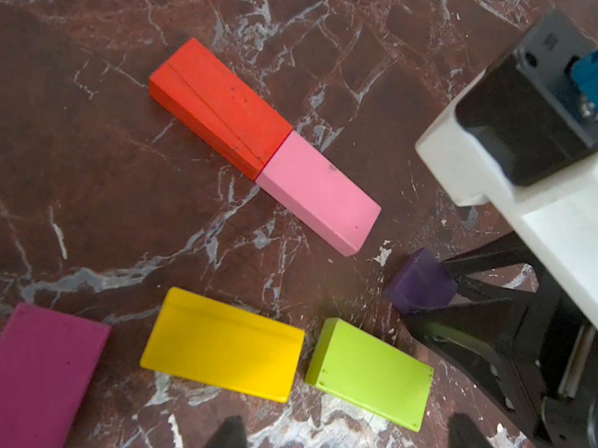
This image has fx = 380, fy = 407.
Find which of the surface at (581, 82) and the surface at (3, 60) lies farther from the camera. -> The surface at (3, 60).
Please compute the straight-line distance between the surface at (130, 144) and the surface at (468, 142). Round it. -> Roughly 0.14 metres.
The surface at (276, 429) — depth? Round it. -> Roughly 0.17 metres.
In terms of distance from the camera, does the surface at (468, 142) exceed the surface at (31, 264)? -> No.
